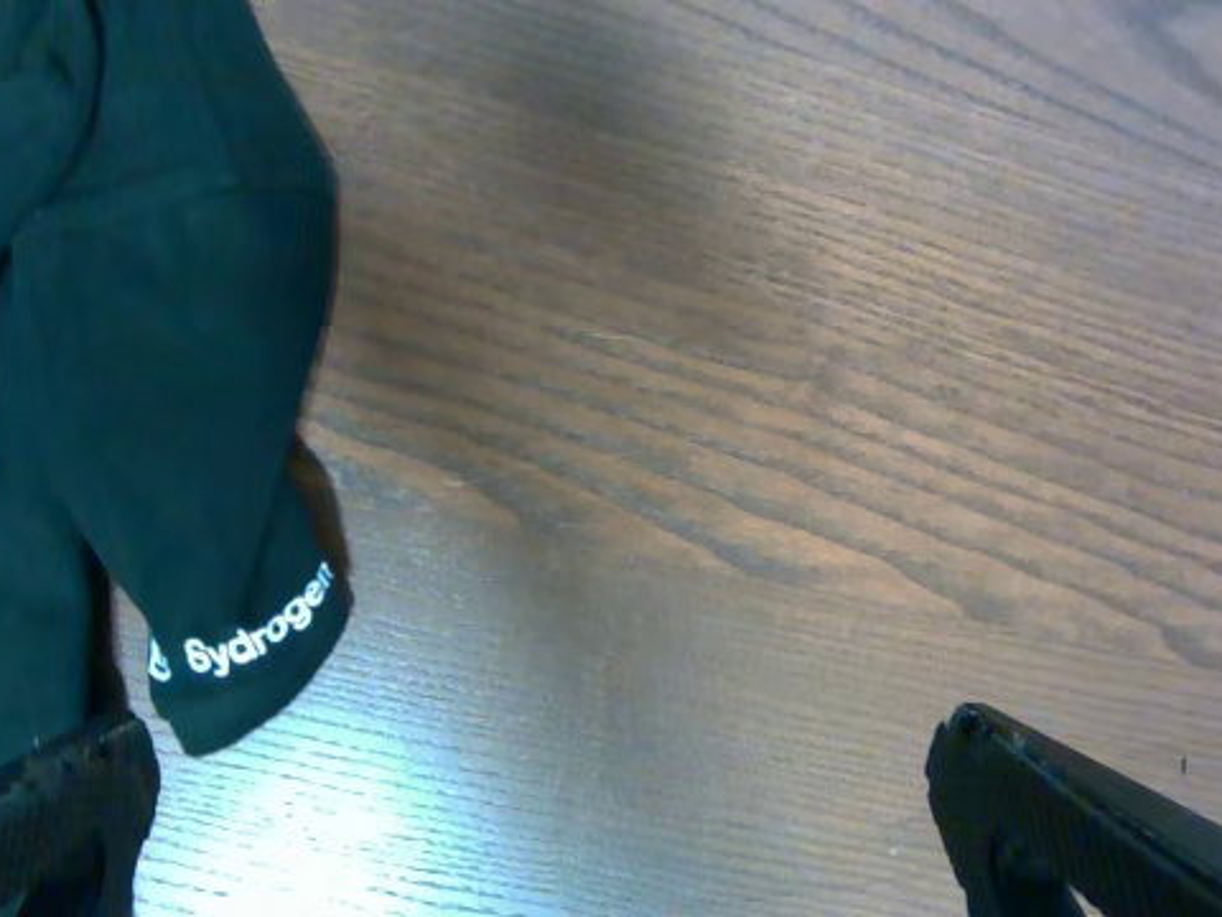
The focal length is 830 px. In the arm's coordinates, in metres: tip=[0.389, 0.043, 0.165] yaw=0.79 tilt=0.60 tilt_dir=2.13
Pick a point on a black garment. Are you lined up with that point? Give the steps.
Black garment: at (34, 189)
Spot straight below the gripper: (458, 629)
Offset right in the picture ≈ -0.130 m
Offset up in the picture ≈ 0.129 m
Picture right, in the arm's axes = (cos(yaw), sin(yaw)) = (cos(0.79), sin(0.79)) = (0.704, 0.710)
Picture up, in the arm's axes = (-sin(yaw), cos(yaw)) = (-0.710, 0.704)
Move = offset right · picture right + offset up · picture up = -0.130 · (0.704, 0.710) + 0.129 · (-0.710, 0.704) = (-0.183, -0.001) m
New position = tip + move = (0.389, 0.043) + (-0.183, -0.001) = (0.206, 0.042) m
Length of the move = √((-0.183)² + (-0.001)²) = 0.183 m
Lined up (within 0.02 m)? 0.183 ≥ 0.02, so no
